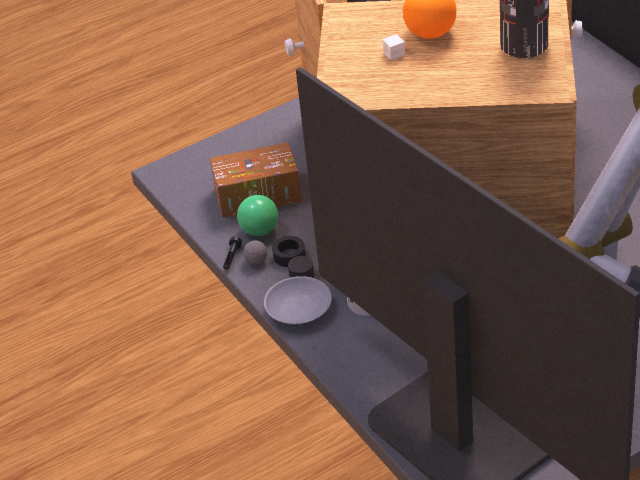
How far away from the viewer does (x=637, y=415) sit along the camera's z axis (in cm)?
213.8

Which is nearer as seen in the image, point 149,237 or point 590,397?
point 590,397

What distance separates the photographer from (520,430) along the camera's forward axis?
2001 mm

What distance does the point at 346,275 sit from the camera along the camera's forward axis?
2183 mm

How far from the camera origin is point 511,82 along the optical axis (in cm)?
217.5

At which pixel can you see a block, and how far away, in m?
(393,47), 2.225 m

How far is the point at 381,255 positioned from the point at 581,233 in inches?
10.32

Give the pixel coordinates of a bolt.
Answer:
(232, 250)

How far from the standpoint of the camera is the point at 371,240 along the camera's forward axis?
2.076 meters

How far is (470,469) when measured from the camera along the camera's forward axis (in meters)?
2.081

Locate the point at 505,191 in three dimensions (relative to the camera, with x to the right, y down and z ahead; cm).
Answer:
(25.7, -6.7, 223.8)

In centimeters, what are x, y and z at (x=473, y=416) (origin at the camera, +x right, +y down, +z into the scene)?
(20.4, 23.5, 214.8)

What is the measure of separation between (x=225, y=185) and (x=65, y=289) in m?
1.433

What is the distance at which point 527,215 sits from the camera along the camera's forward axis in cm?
226.5

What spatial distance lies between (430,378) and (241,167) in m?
0.582

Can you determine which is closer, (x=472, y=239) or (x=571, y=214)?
(x=472, y=239)

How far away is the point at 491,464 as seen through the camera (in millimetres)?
2084

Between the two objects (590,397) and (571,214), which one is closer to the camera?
(590,397)

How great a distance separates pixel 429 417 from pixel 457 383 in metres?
0.147
